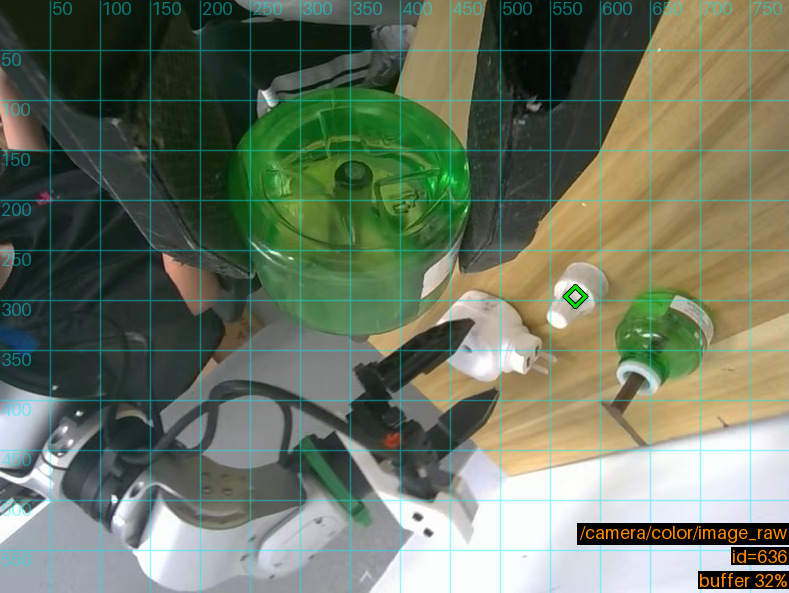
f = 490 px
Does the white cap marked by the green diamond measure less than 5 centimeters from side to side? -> Yes.
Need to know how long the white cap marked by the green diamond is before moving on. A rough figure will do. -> 4 centimeters.
